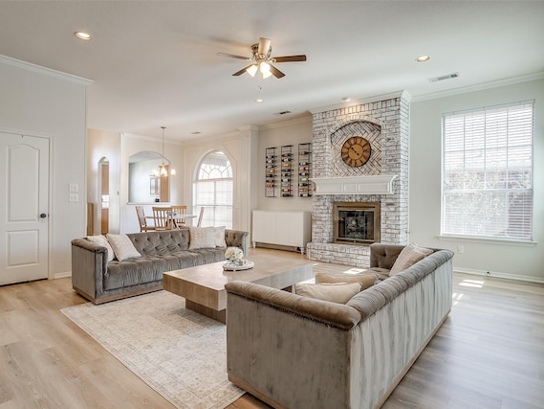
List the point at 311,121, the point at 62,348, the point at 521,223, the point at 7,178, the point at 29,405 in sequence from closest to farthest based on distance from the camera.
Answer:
1. the point at 29,405
2. the point at 62,348
3. the point at 7,178
4. the point at 521,223
5. the point at 311,121

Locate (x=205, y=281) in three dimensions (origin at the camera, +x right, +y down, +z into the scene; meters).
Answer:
(-0.63, 0.72, 2.92)

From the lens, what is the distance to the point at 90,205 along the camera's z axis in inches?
342

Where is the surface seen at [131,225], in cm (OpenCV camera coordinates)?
(-411, 61, 896)

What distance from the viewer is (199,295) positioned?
2782mm

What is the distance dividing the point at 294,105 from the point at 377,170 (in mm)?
2036

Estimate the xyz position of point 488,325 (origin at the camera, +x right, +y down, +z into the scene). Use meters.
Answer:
(2.11, 1.18, 3.11)

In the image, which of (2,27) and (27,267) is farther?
(27,267)

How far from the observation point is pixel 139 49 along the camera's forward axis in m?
3.73

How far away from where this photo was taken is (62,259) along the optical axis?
14.9 feet

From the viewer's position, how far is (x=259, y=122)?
24.9 feet

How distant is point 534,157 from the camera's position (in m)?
4.68

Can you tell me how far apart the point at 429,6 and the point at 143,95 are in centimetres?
452

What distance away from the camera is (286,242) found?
280 inches

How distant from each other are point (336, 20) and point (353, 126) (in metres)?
3.11

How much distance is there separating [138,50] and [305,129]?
167 inches

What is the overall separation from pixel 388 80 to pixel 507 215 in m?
2.78

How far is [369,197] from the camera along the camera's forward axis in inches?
234

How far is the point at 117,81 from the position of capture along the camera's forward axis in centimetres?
482

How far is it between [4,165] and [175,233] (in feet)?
7.82

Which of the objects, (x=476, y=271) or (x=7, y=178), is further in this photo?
(x=476, y=271)

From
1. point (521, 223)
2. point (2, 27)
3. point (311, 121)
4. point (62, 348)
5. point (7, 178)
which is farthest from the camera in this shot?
point (311, 121)

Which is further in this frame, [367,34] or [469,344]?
[367,34]
